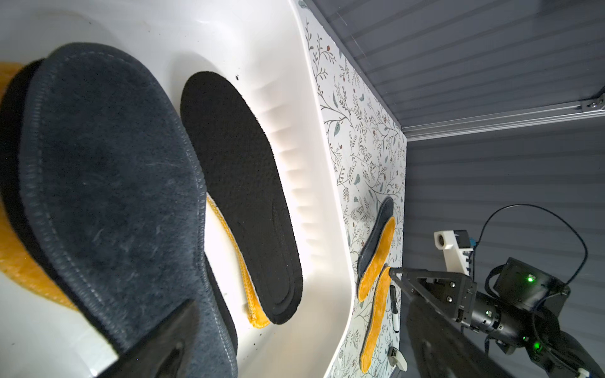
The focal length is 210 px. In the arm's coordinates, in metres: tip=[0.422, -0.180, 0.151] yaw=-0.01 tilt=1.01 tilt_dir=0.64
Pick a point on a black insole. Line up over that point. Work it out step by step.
Black insole: at (230, 142)
Where the gripper would land: (200, 269)
Offset right in the image ≈ 0.028 m
Offset up in the image ≈ 0.095 m
Image right, in the arm's axes = (cos(yaw), sin(yaw)) = (cos(-0.01), sin(-0.01)) = (1.000, -0.010)
Image up, in the arm's axes = (-sin(yaw), cos(yaw)) = (0.010, 1.000)
Move = offset right × image right + offset up × image up = 0.028 × (1.000, -0.010) + 0.095 × (0.010, 1.000) = (0.029, 0.095) m
Target = tip + move = (0.422, -0.180) + (0.029, 0.095) = (0.451, -0.085) m
Distance to move = √(0.029² + 0.095²) = 0.099 m
Lined up before moving (within 0.02 m)? 0.099 ≥ 0.02, so no
